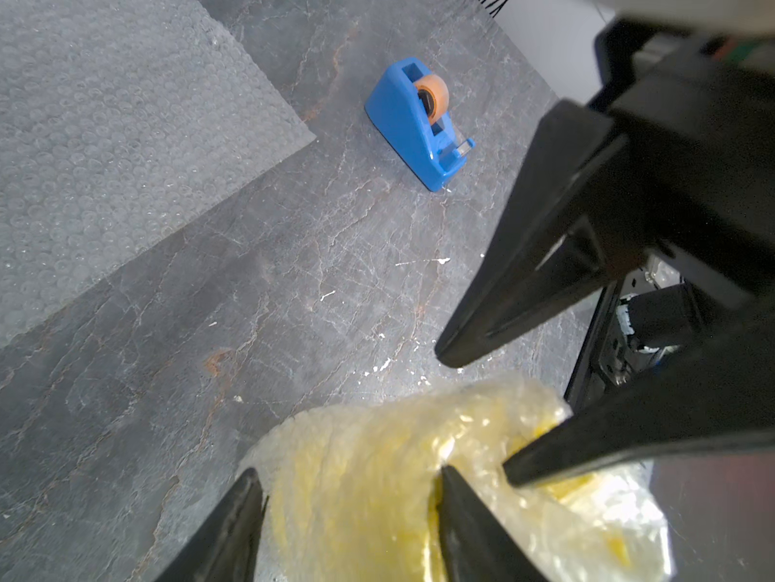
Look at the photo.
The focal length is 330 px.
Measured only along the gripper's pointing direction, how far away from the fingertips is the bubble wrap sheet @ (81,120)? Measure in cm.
It's 20.1 centimetres.
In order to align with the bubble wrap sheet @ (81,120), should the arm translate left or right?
Left, that's it.
